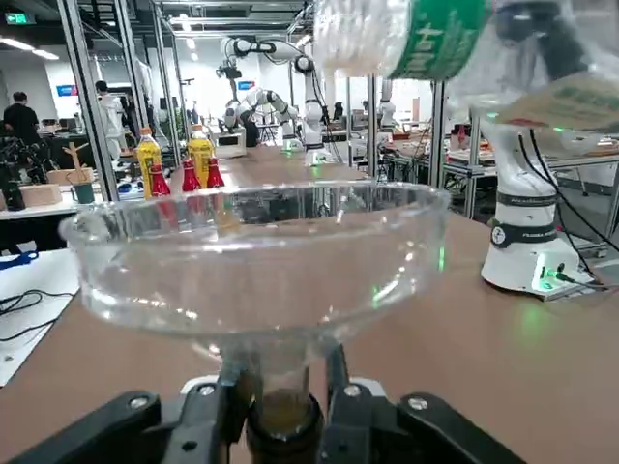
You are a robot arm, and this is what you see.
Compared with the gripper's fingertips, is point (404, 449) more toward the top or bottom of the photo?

Point (404, 449) is closer to the bottom edge than the gripper's fingertips.

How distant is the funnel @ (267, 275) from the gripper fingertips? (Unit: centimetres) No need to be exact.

Estimated at 8 cm.

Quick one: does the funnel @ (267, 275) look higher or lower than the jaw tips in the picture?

The funnel @ (267, 275) is higher in the picture.

